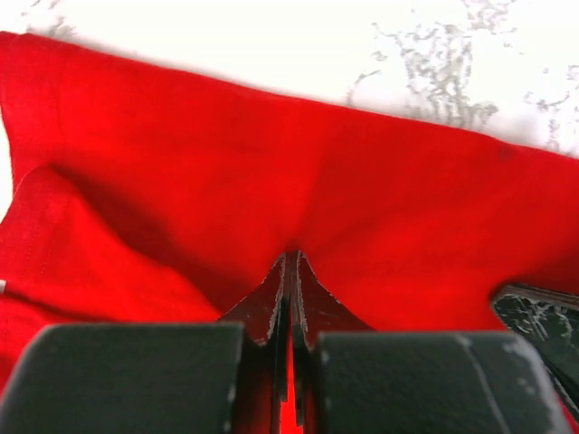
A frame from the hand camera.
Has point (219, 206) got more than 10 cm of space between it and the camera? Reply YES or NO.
YES
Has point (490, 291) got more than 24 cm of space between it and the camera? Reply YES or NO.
NO
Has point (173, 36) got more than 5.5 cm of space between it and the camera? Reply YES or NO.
YES
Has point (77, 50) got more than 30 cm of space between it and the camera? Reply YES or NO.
NO
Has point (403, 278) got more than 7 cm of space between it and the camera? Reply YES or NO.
YES
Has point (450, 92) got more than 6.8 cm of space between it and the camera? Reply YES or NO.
YES
